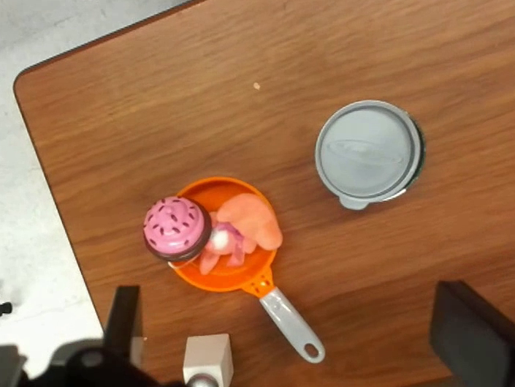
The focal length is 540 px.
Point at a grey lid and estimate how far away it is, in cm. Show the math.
Position in the image: (370, 149)
Opposite edges: (317, 169), (419, 134)
Size in pixels = √((419 - 317)² + (169 - 134)²) = 108 px
Actual size ≈ 6.7 cm
Depth = focal length × actual size / size in pixels = 540 × 6.7 / 108 = 33.5 cm
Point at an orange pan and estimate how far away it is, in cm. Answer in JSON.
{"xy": [247, 277], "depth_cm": 41.0}
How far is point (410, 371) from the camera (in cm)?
43.3
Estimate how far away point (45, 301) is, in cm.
128.6
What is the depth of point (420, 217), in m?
0.408
